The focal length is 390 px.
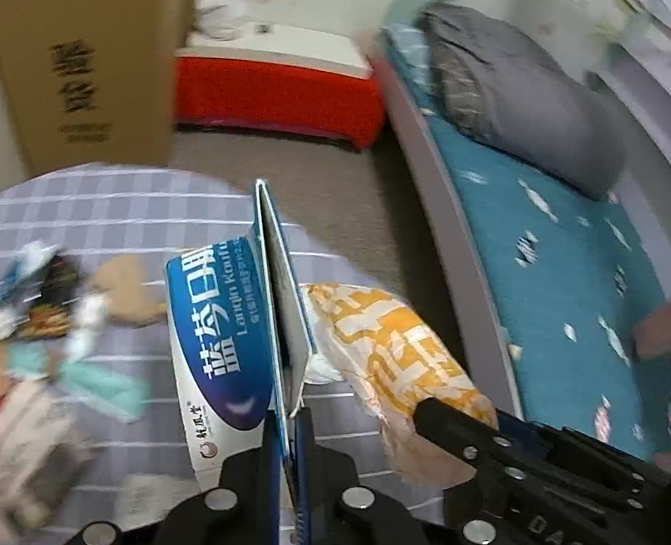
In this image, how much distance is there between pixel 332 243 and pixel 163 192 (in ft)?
3.218

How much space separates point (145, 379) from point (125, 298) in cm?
6.4

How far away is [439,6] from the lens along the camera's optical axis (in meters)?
1.289

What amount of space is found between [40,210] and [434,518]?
1.512ft

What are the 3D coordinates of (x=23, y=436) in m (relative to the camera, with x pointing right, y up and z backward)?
(-0.216, -0.110, -0.190)

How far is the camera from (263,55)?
1191mm

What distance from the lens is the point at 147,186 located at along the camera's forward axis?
0.350 metres

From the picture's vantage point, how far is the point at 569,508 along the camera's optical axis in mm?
88

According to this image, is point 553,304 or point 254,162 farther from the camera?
point 254,162

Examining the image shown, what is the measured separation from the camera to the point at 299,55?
122.4cm

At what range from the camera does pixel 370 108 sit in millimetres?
1413

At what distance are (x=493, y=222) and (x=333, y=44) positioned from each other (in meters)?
0.946

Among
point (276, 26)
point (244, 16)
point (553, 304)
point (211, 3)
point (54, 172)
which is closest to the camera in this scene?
point (54, 172)

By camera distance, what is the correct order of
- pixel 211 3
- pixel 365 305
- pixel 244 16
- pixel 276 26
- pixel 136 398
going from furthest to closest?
pixel 276 26 → pixel 244 16 → pixel 211 3 → pixel 136 398 → pixel 365 305

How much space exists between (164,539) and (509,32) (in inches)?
72.38

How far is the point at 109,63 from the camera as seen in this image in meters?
0.730

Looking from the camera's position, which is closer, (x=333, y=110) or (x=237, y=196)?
(x=237, y=196)

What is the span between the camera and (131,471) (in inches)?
8.61

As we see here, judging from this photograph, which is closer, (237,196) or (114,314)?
(114,314)

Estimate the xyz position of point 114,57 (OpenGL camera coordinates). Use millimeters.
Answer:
(-496, 539, -721)

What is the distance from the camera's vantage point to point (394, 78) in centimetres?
136.4

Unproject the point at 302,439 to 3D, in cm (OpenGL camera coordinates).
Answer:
(-0.8, -4.4, -9.6)

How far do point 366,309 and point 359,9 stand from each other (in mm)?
1615
